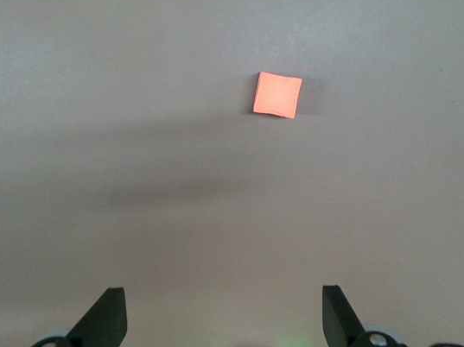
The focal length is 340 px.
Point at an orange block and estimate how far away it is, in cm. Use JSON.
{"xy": [277, 91], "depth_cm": 53.3}
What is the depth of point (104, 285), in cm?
66.5
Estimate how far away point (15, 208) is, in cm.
62.2
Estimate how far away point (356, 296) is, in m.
0.660
